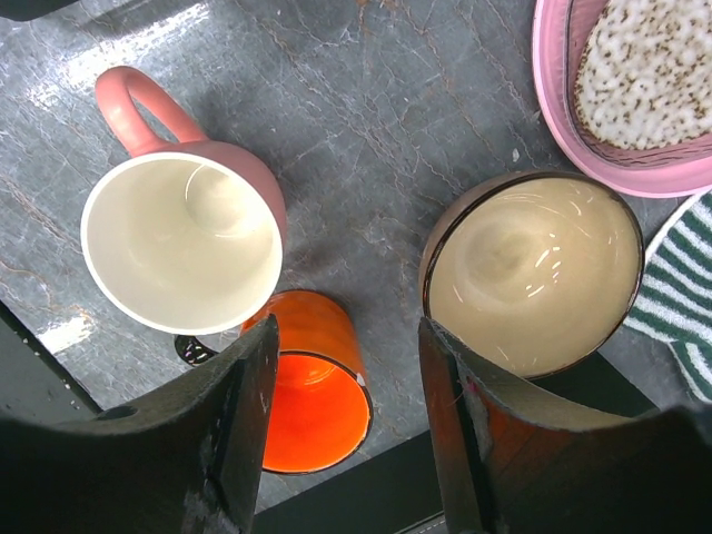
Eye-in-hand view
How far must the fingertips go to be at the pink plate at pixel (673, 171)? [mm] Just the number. 251
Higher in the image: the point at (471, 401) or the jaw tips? The jaw tips.
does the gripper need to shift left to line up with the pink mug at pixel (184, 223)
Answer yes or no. Yes.
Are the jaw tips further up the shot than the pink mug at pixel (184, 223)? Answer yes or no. No.
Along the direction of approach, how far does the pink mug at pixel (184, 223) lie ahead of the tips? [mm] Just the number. 116
